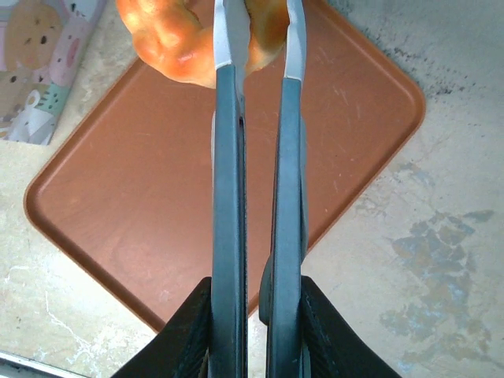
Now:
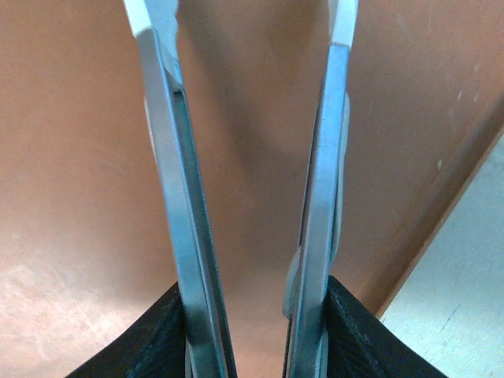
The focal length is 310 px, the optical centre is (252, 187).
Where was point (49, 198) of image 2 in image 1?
[153, 220]
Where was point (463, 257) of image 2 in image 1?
[343, 258]
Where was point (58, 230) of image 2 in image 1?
[155, 231]
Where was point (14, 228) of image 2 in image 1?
[142, 230]
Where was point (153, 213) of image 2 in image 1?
[188, 227]
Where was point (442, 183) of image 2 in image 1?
[327, 219]
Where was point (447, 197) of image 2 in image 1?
[327, 227]
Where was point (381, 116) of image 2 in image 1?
hidden
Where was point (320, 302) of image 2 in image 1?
on the gripper
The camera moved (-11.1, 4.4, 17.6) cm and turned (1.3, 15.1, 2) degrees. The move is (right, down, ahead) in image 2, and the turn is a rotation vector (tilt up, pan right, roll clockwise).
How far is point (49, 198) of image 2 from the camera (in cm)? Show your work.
Same point in image 1: (153, 220)
Lens distortion: small
With the camera's turn undone = (153, 220) rotated by (-1.3, -15.1, -2) degrees = (53, 238)
Shift in y = 238 − 198 = 40 px
Pixels from centre = 238 − 187 = 51 px
Depth = (focal length × move down − pixels from centre × move ahead) / shift = (310 × 4.4 − 51 × 17.6) / 40 = (1364 − 897.6) / 40 = 466.4 / 40 = 11.7 cm
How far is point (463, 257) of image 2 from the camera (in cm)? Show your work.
Same point in image 1: (343, 258)
Lens distortion: small
With the camera's turn undone = (343, 258) rotated by (-1.3, -15.1, -2) degrees = (261, 261)
Shift in x = 261 − 463 = -202 px
Pixels from centre = 261 − 252 = 9 px
Depth = (focal length × move right − pixels from centre × move ahead) / shift = (310 × (-11.1) − 9 × 17.6) / (-202) = (-3441 − 158.4) / (-202) = -3599.4 / (-202) = 17.8 cm
